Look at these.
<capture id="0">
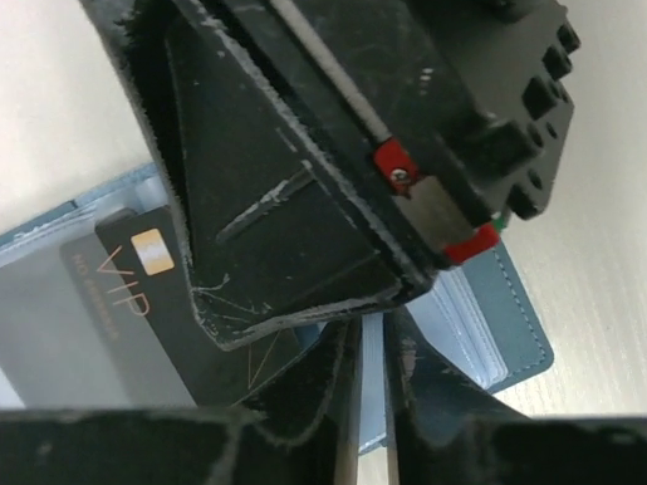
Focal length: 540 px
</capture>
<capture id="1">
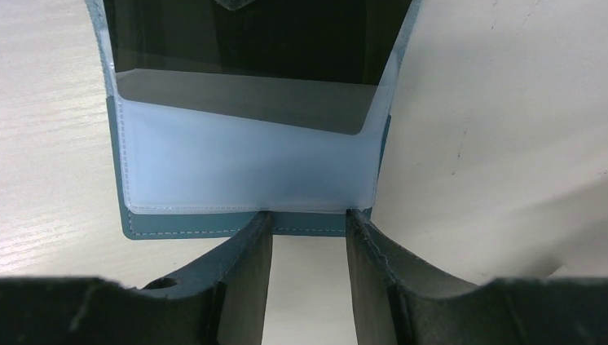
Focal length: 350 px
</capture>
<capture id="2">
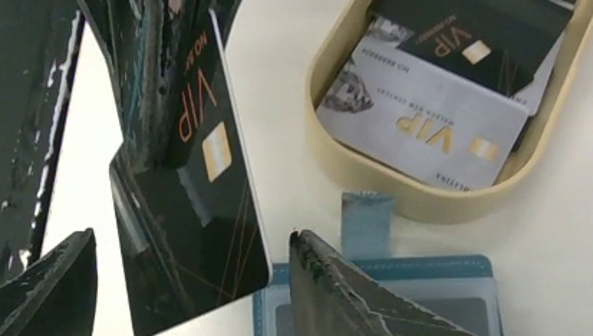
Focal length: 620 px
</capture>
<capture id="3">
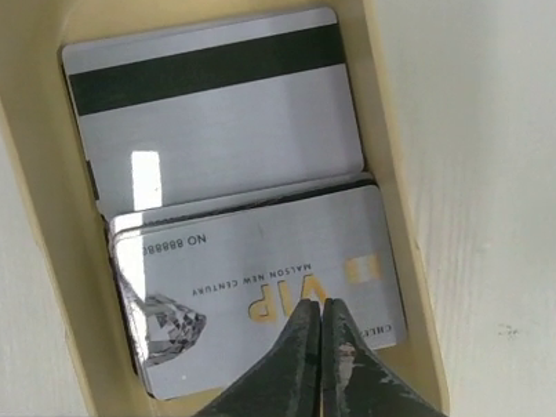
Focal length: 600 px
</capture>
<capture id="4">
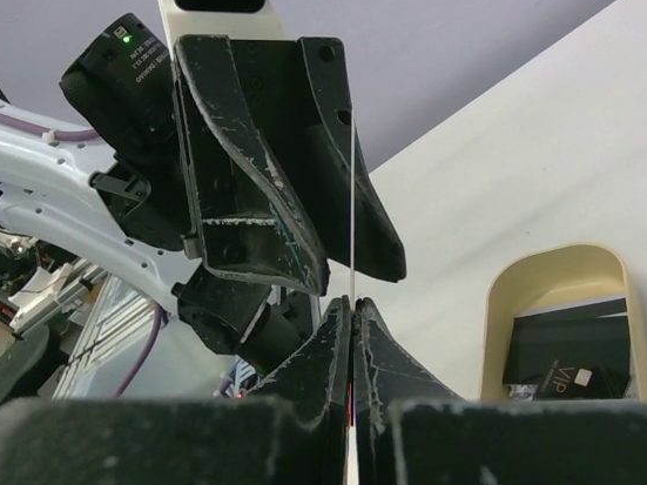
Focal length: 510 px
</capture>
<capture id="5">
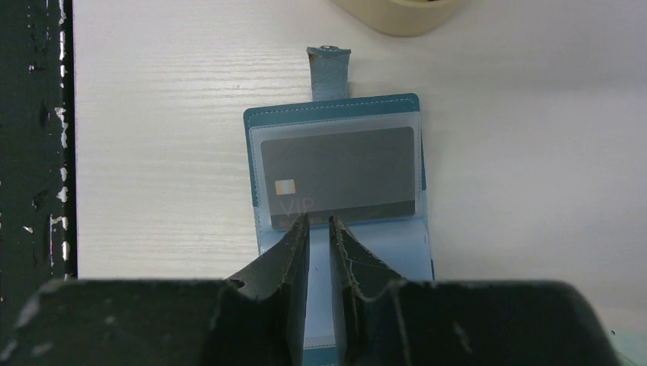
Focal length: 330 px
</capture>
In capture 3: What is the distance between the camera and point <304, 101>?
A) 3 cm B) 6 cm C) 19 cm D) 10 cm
C)

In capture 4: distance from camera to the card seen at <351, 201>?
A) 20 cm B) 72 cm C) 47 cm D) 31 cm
A)

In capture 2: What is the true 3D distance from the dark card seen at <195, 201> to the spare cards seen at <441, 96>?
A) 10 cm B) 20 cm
B)

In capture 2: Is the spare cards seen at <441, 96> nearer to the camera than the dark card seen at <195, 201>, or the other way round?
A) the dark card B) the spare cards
A)

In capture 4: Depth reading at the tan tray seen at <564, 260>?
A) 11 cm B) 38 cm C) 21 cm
B)

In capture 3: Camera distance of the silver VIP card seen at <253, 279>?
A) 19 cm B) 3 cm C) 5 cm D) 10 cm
A)

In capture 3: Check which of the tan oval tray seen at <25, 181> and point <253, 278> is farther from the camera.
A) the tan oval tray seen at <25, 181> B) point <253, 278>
B)

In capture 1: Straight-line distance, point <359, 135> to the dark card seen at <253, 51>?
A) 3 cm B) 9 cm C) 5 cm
C)

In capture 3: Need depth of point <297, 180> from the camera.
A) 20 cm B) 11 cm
A)

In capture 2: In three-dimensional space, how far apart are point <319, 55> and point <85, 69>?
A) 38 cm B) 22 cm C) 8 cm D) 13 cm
D)

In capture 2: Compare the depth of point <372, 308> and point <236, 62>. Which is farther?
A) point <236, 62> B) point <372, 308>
A)

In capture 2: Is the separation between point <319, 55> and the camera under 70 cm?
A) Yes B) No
A)

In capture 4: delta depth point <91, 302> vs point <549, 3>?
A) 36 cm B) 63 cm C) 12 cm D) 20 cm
B)

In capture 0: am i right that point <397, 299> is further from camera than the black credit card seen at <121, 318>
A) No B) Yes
A)

